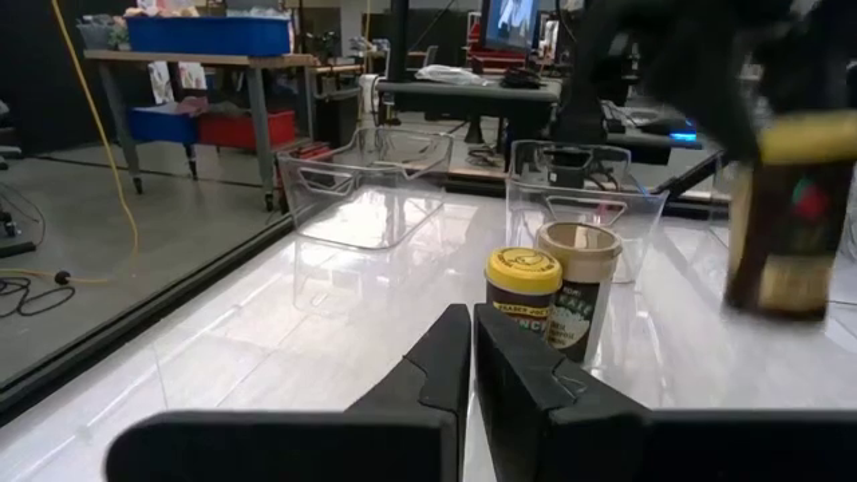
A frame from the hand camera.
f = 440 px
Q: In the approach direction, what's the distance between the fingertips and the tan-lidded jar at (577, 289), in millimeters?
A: 182 mm
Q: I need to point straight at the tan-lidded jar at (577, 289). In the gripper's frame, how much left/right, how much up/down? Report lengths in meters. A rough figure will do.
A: right 0.09 m, down 0.08 m
